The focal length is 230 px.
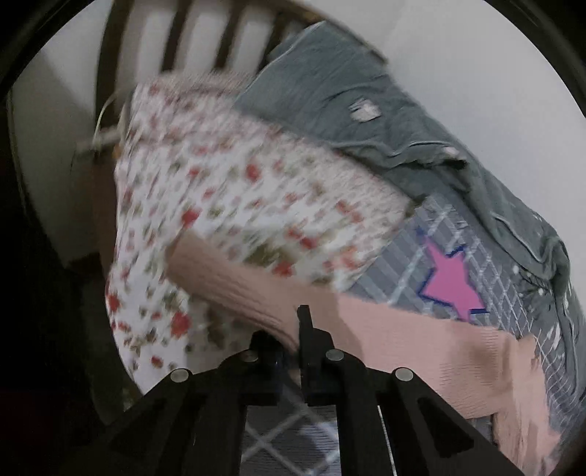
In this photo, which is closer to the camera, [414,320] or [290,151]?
[414,320]

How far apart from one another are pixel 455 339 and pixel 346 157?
36.6 cm

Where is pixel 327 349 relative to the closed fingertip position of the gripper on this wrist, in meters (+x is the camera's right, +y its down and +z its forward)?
(0.015, 0.003, -0.047)

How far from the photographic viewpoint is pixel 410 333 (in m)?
0.158

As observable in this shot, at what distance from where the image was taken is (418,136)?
0.343 metres

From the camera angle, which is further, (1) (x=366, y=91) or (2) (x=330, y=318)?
(1) (x=366, y=91)

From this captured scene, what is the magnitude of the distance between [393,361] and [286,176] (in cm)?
23.0

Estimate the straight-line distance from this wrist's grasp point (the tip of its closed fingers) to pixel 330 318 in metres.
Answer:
0.038

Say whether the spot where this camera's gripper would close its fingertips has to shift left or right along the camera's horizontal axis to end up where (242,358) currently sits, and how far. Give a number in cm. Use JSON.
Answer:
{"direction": "left", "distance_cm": 1.8}

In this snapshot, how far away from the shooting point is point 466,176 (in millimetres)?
337

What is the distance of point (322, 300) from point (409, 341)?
0.081 meters

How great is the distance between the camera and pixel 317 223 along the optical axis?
0.736 feet

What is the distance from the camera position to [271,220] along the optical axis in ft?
0.687

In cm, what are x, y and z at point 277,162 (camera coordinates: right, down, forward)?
(-1.7, -12.2, 28.3)

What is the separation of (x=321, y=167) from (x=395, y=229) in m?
0.145

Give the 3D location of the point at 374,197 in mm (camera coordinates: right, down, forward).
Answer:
(126, -86, 313)

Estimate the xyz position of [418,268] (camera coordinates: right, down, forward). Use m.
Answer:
(0.148, 0.016, 0.229)

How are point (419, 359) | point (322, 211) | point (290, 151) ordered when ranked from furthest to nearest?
1. point (290, 151)
2. point (322, 211)
3. point (419, 359)

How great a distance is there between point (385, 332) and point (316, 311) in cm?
5.7

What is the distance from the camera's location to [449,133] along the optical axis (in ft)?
1.364

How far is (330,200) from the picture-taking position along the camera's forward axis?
262 mm

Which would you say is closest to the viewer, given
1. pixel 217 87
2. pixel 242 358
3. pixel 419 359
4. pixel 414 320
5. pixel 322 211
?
pixel 242 358

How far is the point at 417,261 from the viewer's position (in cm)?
23.8

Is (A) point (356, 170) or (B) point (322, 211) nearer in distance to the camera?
(B) point (322, 211)

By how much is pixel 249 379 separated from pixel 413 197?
376 millimetres

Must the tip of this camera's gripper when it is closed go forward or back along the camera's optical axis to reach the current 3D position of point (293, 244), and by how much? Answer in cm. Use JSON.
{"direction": "forward", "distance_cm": 6.7}

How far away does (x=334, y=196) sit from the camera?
0.886 ft
